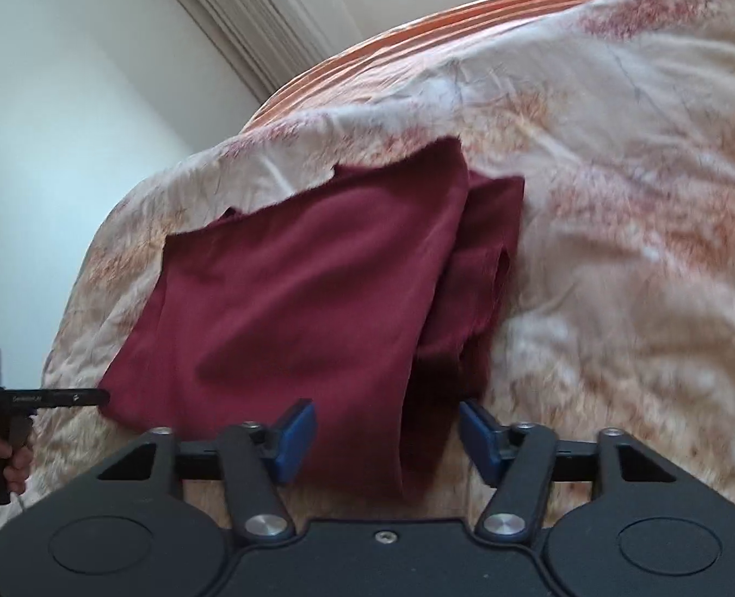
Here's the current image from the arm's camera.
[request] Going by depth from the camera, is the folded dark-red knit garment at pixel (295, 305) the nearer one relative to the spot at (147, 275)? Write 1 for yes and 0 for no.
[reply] 1
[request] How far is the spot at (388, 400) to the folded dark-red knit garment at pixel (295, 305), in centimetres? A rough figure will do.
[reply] Estimated: 13 centimetres.
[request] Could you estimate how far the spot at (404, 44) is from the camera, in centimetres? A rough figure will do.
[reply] Depth: 97 centimetres.
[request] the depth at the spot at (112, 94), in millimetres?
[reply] The spot at (112, 94) sits about 1540 millimetres away.
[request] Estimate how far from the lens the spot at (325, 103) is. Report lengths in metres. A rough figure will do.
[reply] 0.97 metres.
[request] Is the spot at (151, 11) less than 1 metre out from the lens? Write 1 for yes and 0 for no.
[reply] 0
